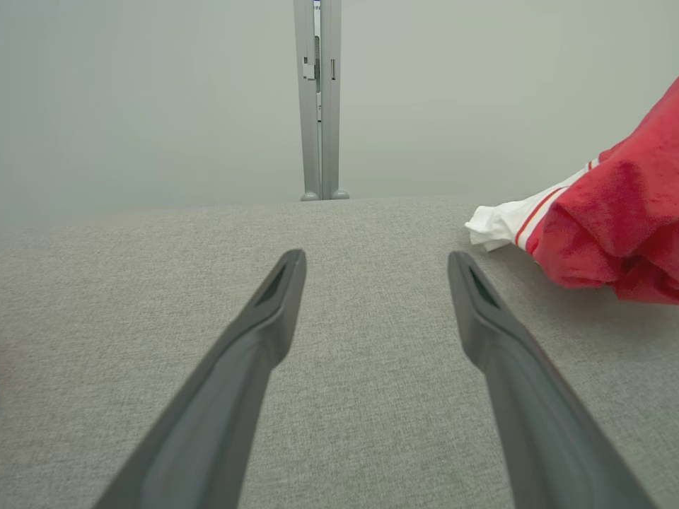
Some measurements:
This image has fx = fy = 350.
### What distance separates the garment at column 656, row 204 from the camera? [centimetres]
About 16.7 cm

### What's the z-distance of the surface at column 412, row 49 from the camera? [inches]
About 24.7 in

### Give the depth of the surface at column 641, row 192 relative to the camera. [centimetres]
About 17.1 cm

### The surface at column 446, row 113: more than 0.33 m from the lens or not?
Yes

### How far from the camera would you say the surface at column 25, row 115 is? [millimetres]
About 587 mm

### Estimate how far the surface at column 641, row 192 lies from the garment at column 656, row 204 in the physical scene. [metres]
About 0.010 m

